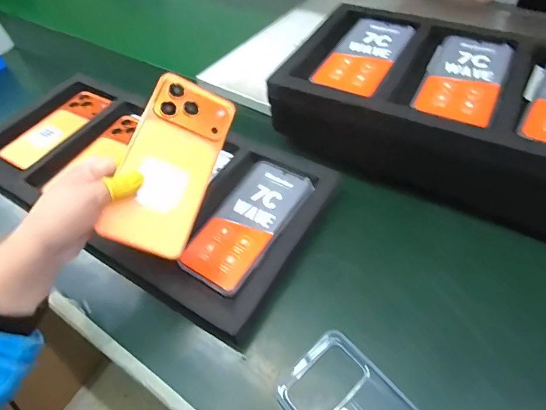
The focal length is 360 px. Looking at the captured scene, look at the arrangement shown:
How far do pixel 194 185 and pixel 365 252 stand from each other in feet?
0.67

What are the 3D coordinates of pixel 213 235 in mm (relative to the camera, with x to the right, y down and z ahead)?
(-65, 33, 395)

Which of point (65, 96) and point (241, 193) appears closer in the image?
point (241, 193)

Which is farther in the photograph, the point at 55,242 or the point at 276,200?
the point at 276,200

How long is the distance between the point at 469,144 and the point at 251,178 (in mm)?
234

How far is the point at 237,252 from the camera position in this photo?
1.246 ft

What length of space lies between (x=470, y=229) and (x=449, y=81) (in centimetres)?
16.3

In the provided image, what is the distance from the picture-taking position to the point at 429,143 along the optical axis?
0.36 metres

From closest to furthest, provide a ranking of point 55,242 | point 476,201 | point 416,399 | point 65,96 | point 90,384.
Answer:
point 55,242 → point 416,399 → point 476,201 → point 65,96 → point 90,384

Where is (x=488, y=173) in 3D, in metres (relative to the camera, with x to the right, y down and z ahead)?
(0.210, -0.030, 0.349)

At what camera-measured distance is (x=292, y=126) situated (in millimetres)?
456

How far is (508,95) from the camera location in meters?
0.38

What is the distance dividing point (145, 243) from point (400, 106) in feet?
0.91

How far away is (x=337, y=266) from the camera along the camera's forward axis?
0.40 m

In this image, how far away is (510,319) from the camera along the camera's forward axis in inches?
13.79

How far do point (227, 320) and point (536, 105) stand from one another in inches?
14.68

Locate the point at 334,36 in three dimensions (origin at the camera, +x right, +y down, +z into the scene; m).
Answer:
(0.080, -0.218, 0.466)

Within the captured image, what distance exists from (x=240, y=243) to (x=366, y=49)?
0.941 ft

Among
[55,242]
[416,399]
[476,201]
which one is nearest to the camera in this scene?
[55,242]

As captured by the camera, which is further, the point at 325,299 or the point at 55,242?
the point at 325,299

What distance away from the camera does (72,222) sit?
280 millimetres

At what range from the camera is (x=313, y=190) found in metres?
0.41

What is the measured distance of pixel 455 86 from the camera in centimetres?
39.0
